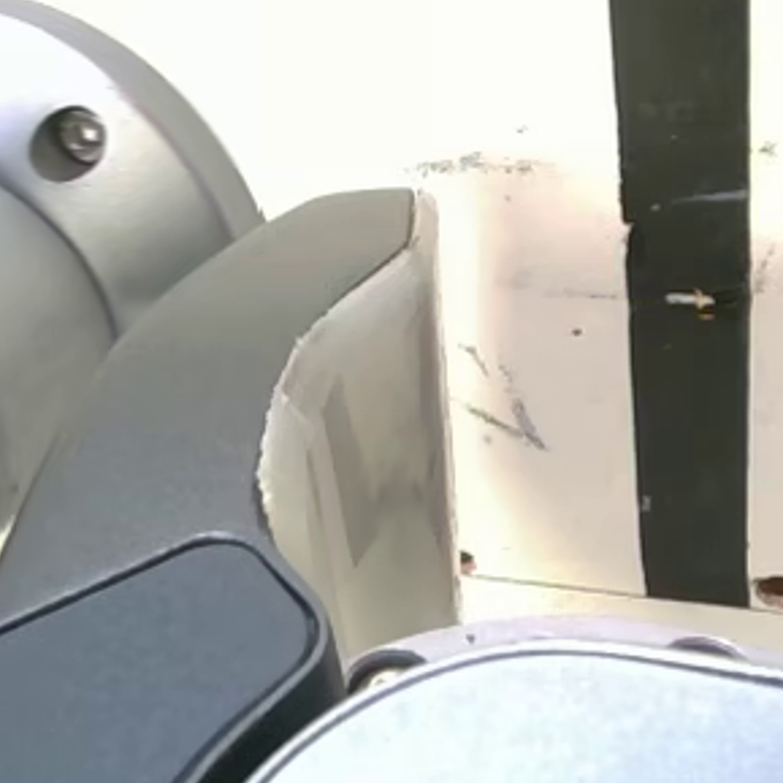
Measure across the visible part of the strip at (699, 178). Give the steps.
Actual size ≈ 1.9 cm
Endpoints: (621, 180), (748, 178)
Size in pixels = √((748 - 621)² + (180 - 178)²) = 127 px
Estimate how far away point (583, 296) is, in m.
0.182
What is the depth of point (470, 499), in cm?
21.2
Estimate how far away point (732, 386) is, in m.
0.182
